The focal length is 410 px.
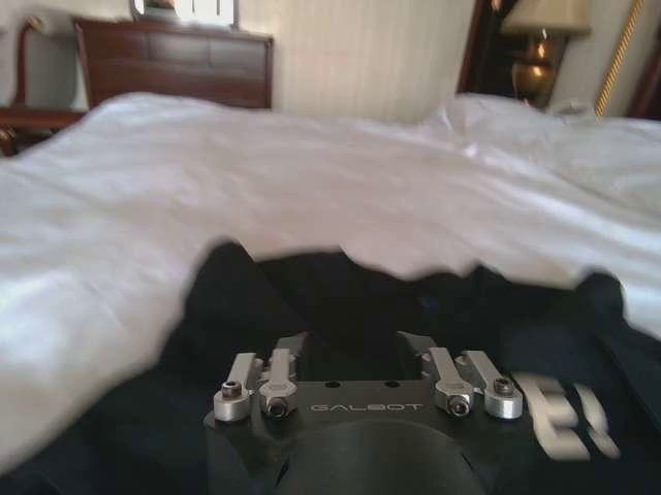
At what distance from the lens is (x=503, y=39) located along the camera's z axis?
309.2 centimetres

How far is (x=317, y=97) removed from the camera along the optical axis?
323.1 cm

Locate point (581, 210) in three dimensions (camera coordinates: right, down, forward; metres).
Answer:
(0.398, -0.068, 0.648)

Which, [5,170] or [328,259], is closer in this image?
[328,259]

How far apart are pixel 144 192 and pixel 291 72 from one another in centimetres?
288.2

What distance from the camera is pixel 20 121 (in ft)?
3.98

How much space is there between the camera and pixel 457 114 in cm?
140.4

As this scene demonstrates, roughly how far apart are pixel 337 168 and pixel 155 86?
231.1 centimetres

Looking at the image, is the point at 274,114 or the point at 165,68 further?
the point at 165,68

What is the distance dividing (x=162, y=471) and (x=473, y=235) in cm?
45.4

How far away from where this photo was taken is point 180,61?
2.53 meters

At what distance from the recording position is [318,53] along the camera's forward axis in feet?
10.15

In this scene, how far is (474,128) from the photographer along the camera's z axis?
126.4cm

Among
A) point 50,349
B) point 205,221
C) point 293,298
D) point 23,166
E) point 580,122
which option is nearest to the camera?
point 50,349

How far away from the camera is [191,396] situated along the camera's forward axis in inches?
9.36

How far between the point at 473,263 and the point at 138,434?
382 mm

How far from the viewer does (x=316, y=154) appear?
832 mm

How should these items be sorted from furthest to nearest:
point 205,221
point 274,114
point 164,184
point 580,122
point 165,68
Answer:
point 165,68 → point 274,114 → point 580,122 → point 164,184 → point 205,221

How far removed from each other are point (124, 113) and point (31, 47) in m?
1.70

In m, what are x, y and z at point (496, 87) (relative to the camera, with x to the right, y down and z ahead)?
(1.302, -1.327, 3.236)

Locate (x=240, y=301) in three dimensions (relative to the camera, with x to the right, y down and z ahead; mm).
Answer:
(-72, 38, 317)

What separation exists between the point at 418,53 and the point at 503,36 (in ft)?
2.08

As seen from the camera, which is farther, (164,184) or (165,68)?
(165,68)
